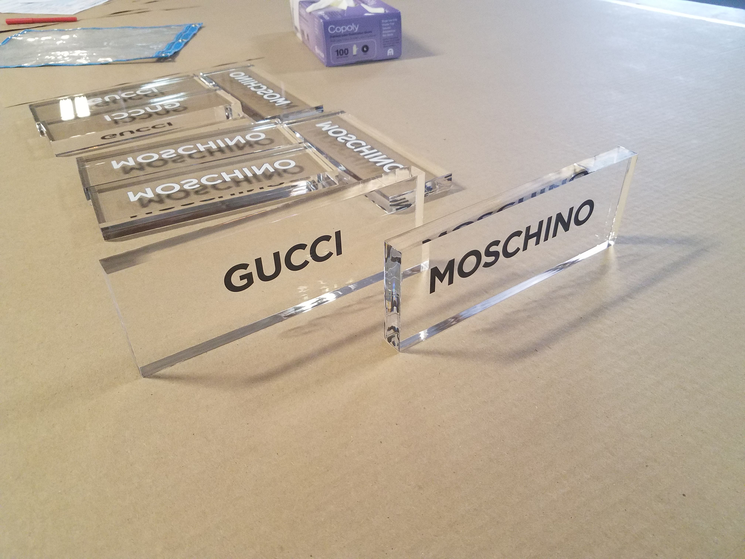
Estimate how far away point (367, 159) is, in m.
0.57
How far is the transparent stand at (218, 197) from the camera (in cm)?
51.7
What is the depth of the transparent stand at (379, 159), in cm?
57.9
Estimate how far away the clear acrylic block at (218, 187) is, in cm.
51.7
